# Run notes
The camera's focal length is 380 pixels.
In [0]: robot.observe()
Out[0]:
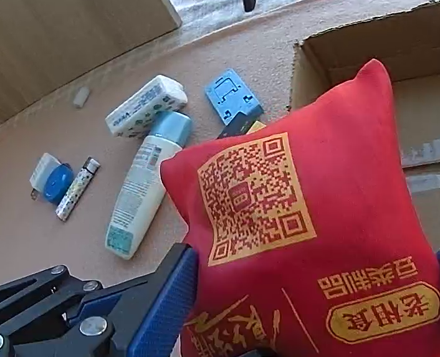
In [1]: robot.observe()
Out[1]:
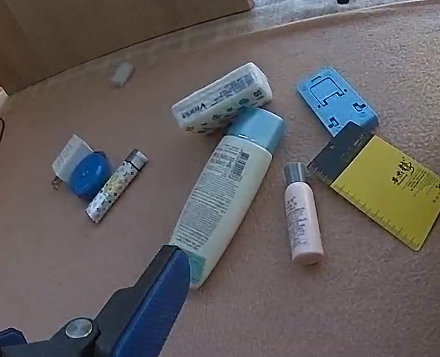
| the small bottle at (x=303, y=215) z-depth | 242 mm. |
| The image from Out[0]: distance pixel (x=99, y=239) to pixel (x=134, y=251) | 59 mm. |
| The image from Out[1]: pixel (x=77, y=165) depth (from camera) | 404 mm. |
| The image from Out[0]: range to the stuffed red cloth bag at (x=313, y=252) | 89 mm. |
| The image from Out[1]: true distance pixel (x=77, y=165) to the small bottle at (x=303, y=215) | 269 mm. |
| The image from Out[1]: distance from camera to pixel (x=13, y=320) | 372 mm. |
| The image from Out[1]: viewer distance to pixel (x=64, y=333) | 77 mm. |
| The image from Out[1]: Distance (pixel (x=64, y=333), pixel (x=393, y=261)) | 199 mm. |
